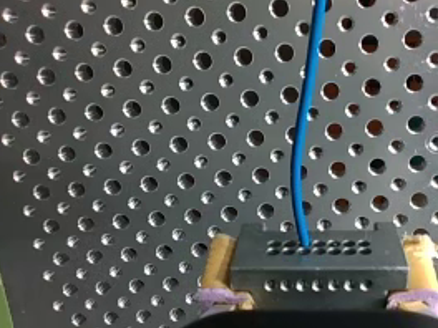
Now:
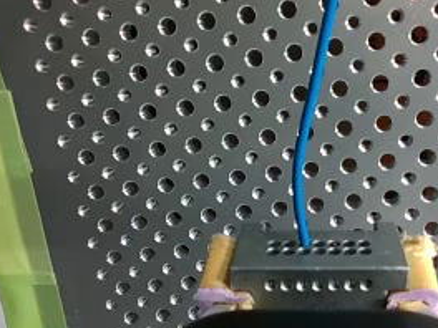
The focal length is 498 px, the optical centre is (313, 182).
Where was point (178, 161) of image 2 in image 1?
[127, 163]
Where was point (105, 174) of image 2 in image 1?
[50, 175]
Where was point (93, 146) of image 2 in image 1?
[37, 146]
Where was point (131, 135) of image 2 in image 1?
[77, 135]
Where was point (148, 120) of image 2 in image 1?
[94, 120]
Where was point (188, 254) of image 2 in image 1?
[136, 257]
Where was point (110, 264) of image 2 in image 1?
[57, 265]
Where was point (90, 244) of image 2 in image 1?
[37, 244]
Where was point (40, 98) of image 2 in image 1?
out of view
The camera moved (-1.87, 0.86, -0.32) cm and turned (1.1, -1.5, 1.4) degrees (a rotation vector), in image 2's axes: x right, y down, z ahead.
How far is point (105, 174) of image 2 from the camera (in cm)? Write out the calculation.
Same point in image 1: (50, 175)
Lens distortion: small
Corrected for the turn = (50, 175) rotated by (-1.1, 1.5, -1.4) degrees = (66, 191)
Shift in x = 66 - 105 = -39 px
Pixels from centre = 66 - 313 = -247 px
Depth = (focal length * move right - pixels from centre * move ahead) / shift = (498 * (-1.87) - (-247) * (-0.32)) / (-39) = (-931.26 - 79.04) / (-39) = -1010.3 / (-39) = 25.9 cm
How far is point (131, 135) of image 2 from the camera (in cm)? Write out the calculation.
Same point in image 1: (77, 135)
Lens distortion: small
Corrected for the turn = (77, 135) rotated by (-1.1, 1.5, -1.4) degrees = (92, 151)
Shift in x = 92 - 131 = -39 px
Pixels from centre = 92 - 313 = -221 px
Depth = (focal length * move right - pixels from centre * move ahead) / shift = (498 * (-1.87) - (-221) * (-0.32)) / (-39) = (-931.26 - 70.72) / (-39) = -1001.98 / (-39) = 25.7 cm
